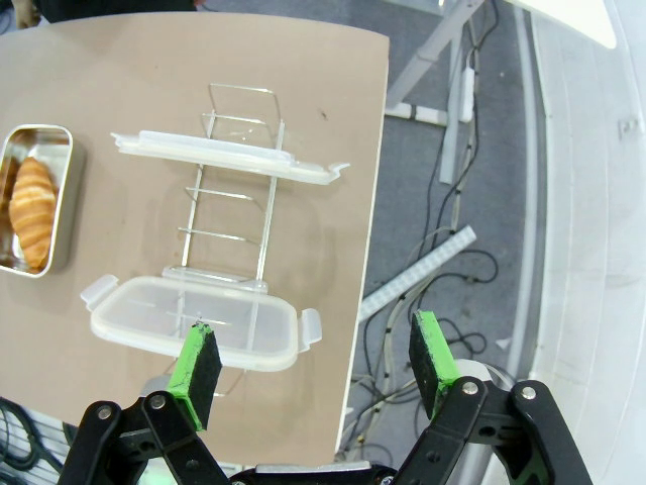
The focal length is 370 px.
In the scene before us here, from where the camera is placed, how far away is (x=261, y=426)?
0.404 m

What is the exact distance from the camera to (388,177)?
1.337 m

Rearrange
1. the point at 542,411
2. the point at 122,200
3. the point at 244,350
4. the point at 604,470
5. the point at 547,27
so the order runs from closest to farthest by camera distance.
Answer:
the point at 542,411 → the point at 244,350 → the point at 122,200 → the point at 604,470 → the point at 547,27

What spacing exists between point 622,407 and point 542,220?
848mm

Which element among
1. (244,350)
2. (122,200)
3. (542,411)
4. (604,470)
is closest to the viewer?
(542,411)

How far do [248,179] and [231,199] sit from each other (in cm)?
3.2

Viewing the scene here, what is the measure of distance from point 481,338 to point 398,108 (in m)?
0.960

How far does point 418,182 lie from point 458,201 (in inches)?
7.11

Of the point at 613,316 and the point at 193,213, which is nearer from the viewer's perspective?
the point at 193,213

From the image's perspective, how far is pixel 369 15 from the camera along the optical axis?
4.692 ft

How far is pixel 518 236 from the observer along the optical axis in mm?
1389

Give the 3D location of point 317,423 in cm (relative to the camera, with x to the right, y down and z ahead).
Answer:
(-1.1, 21.5, 41.1)

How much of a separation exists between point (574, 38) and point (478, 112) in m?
0.579

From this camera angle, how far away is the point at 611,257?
97.4 centimetres

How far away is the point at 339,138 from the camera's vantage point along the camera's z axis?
441mm

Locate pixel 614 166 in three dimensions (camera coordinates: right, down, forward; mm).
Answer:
(995, -281, 967)

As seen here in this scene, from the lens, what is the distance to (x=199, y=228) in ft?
1.383

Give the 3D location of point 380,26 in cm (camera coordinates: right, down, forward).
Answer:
(23.9, -99.0, 142.9)

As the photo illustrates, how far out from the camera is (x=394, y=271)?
131.6 cm

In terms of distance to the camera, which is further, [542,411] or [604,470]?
[604,470]

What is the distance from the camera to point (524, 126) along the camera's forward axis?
1.438 metres

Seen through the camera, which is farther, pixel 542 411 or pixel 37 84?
pixel 37 84

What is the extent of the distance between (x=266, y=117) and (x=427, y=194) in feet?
3.355
